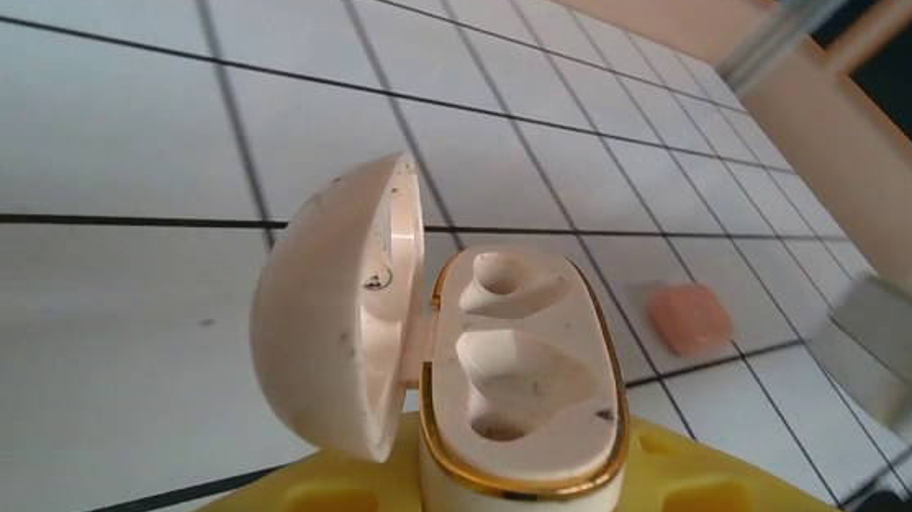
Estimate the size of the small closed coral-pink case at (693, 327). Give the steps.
True span ≈ 4.3 cm
Opposite edges: (673, 286), (706, 352)
Apparent span = sqrt((706 - 673)^2 + (352 - 286)^2) = 74 px
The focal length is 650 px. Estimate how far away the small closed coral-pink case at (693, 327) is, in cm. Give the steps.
Distance from the camera = focal length * true span / apparent span = 650 * 4.3 / 74 = 37.8 cm
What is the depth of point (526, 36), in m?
0.561
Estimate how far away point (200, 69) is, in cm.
30.3
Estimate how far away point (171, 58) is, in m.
0.296
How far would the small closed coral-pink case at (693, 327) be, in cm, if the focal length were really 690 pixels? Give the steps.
Distance from the camera = focal length * true span / apparent span = 690 * 4.3 / 74 = 40.1 cm
